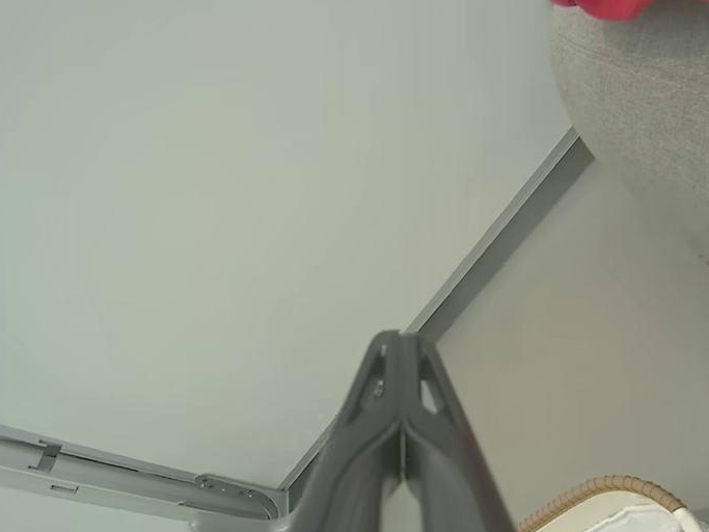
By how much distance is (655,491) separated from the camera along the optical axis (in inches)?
12.05

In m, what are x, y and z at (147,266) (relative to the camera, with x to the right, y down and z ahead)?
(-0.274, 0.002, 0.698)

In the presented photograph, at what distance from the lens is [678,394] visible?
45.3 centimetres

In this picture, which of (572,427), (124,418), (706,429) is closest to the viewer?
(706,429)

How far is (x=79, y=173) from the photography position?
62.7 centimetres

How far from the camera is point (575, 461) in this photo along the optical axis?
0.520m

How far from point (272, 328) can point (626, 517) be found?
53.8cm

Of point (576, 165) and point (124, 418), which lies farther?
point (124, 418)

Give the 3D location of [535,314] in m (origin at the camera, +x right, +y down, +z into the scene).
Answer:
(0.243, 0.065, 0.667)

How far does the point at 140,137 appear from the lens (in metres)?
0.617

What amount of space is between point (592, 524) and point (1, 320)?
0.756 meters

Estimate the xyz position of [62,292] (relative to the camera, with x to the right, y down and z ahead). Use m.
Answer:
(-0.390, 0.037, 0.701)

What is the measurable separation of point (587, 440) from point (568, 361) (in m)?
0.100

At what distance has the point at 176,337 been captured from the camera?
0.759 meters

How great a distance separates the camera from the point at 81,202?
0.645m

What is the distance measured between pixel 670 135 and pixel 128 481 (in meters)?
0.844

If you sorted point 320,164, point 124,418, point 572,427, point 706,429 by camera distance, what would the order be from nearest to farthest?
point 706,429 → point 572,427 → point 320,164 → point 124,418

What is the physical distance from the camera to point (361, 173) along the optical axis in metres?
0.665

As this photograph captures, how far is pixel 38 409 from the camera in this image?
2.603 ft

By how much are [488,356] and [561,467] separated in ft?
0.677

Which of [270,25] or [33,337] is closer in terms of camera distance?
[270,25]

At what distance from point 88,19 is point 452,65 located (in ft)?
1.291

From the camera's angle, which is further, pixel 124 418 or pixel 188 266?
pixel 124 418
